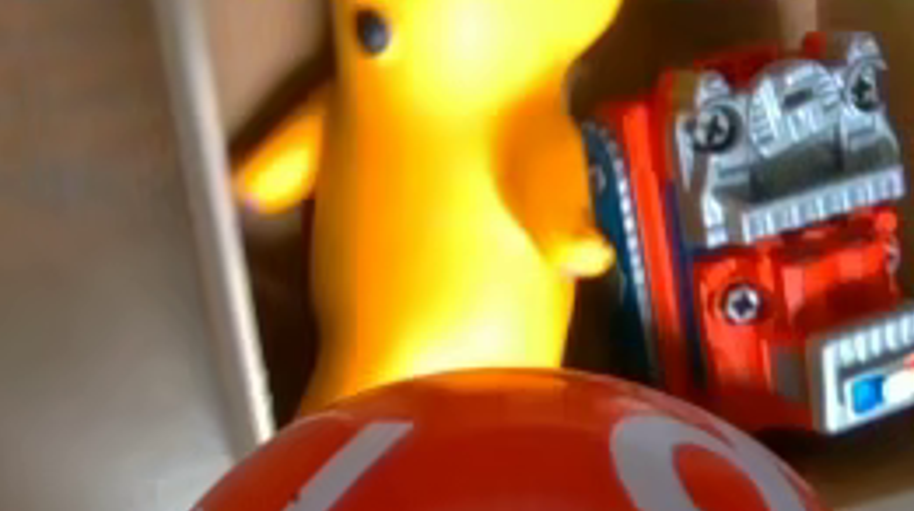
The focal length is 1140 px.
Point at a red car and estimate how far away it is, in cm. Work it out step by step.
Location: (775, 334)
Edge pixels: (724, 54), (795, 429)
Apparent size = sqrt((795 - 724)^2 + (429 - 54)^2) = 382 px
Physical size ≈ 9.2 cm
Distance = focal length * physical size / apparent size = 1140 * 9.2 / 382 = 27.5 cm
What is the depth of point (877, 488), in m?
0.266
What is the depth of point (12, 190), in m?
0.274
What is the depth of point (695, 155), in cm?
26.0
